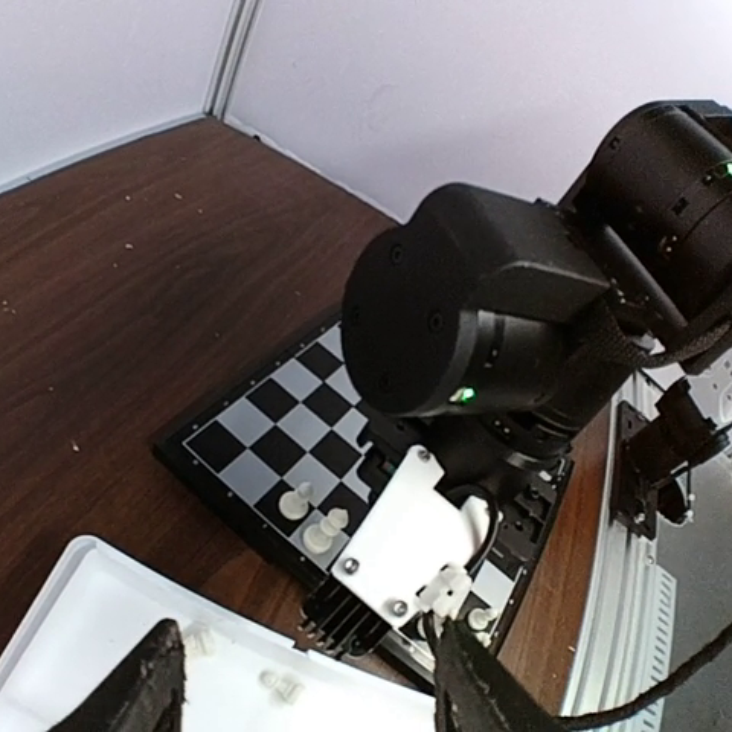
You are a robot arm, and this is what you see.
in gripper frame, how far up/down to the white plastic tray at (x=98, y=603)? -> The up/down offset of the white plastic tray at (x=98, y=603) from the tool axis, in the gripper's frame, is 5.6 in down.
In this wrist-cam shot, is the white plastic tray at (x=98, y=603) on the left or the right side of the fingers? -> Pretty sure it's left.
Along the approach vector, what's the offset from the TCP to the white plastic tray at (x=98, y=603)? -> The white plastic tray at (x=98, y=603) is 4.9 in ahead.
